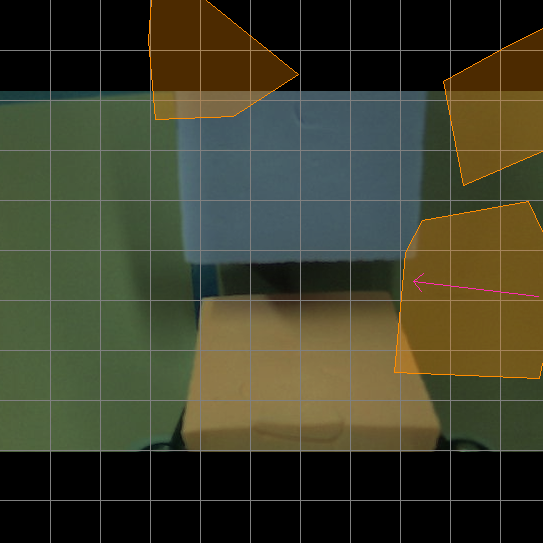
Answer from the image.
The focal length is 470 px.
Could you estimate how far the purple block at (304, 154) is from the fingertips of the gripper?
3.4in
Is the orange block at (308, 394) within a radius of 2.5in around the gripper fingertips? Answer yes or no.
Yes
